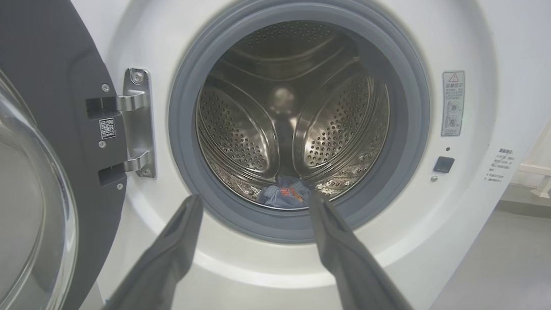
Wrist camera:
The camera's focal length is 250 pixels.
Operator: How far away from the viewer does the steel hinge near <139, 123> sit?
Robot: 0.282 m
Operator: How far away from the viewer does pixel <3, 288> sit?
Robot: 0.173 m
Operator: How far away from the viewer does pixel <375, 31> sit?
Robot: 0.261 m
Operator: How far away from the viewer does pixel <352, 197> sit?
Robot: 0.383 m
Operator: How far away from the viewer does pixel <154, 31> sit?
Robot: 0.251 m
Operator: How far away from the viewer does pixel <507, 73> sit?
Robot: 0.270 m
